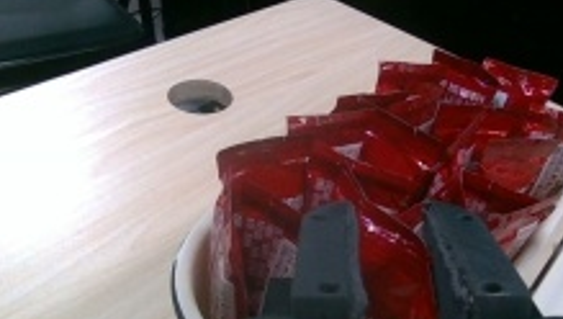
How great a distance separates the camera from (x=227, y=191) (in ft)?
0.400

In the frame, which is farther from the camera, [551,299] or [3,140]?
[3,140]

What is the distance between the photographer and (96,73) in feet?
1.502

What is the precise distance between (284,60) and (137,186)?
208 mm

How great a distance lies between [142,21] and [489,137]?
1.010 m

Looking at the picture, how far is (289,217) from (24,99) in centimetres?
35.8

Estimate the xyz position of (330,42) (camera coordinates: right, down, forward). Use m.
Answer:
(0.049, -0.113, 0.553)

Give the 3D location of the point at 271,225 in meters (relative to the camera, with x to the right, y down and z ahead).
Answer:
(-0.002, 0.014, 0.117)

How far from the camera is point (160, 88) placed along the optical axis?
1.482ft

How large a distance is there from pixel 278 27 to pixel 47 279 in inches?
13.88

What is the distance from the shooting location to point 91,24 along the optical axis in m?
0.995

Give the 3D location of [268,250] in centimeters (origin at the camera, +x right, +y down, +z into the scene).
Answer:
(-0.2, 1.9, 11.6)

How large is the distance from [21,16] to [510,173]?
0.983 metres

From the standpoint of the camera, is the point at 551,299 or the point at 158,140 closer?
the point at 551,299

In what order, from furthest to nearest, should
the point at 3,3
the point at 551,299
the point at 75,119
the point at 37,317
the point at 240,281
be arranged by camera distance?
the point at 3,3 > the point at 75,119 > the point at 37,317 > the point at 551,299 > the point at 240,281

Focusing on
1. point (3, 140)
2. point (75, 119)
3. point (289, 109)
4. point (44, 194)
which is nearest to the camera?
point (44, 194)

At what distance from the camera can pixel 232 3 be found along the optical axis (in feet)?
5.132

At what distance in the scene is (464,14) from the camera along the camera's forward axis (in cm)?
114.5

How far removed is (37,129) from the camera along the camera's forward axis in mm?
393

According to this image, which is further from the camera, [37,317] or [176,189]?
[176,189]

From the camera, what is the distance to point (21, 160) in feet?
1.202

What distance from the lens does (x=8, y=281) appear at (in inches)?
11.47

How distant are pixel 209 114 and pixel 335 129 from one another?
0.952 ft
